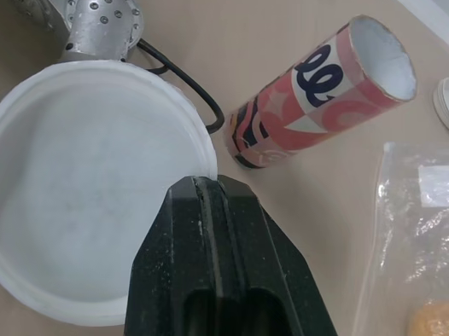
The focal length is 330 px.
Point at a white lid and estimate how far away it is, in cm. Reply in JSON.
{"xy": [64, 205], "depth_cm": 11.6}
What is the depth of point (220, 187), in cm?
8.0
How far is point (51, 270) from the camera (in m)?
0.108
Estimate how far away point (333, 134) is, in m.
0.250
